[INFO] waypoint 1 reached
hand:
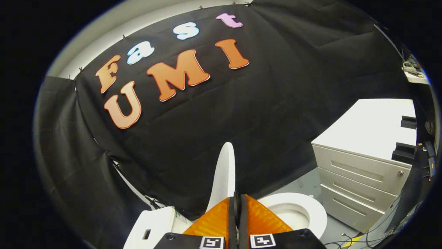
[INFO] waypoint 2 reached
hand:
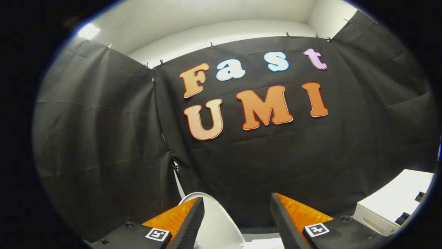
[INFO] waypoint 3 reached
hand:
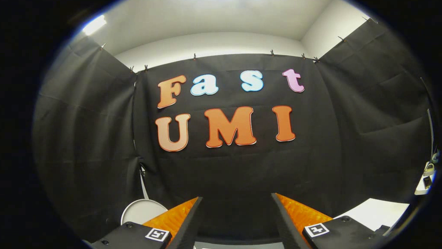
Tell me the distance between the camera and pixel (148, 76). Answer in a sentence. I'd say 138.5cm.
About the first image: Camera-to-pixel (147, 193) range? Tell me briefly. Roughly 106.6cm.
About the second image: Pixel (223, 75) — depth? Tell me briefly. 117.6cm.
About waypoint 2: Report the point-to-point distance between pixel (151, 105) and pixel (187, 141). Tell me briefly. About 53.5cm, straight-line.
